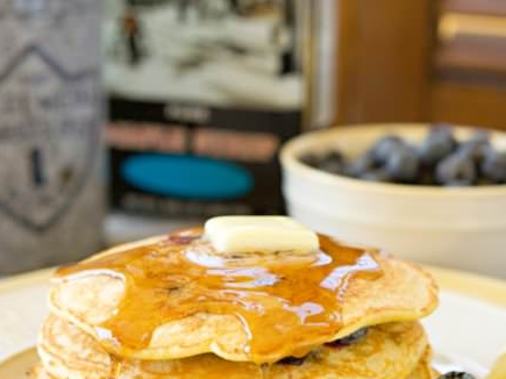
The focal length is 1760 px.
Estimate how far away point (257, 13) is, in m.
0.751
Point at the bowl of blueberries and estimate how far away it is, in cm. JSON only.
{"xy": [434, 194], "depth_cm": 66.3}
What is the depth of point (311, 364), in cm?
49.3
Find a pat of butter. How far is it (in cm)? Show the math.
Pixel: (259, 234)
Endpoints: (206, 231), (318, 237)
Size in pixels = √((318 - 206)² + (237 - 231)²) = 112 px
Actual size ≈ 3.3 cm
Depth = focal length · actual size / size in pixels = 1760 · 3.3 / 112 = 51.9 cm
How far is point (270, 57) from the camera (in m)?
0.757
